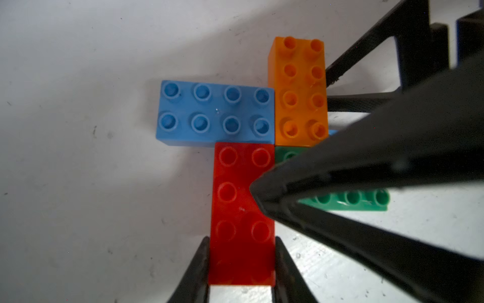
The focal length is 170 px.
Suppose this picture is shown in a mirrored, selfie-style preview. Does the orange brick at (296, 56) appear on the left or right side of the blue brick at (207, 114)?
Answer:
left
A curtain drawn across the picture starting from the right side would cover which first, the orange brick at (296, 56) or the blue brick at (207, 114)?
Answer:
the orange brick
